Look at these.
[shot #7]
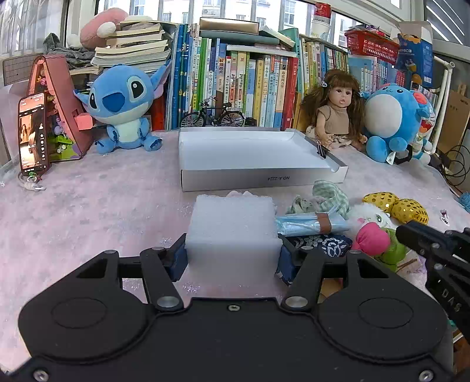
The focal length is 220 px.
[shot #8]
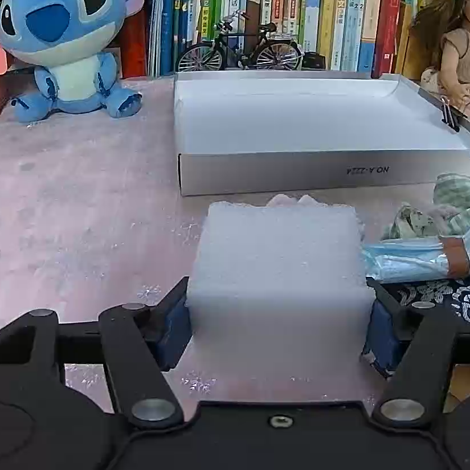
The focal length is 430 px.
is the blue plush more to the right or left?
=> left
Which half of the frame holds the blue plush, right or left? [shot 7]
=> left
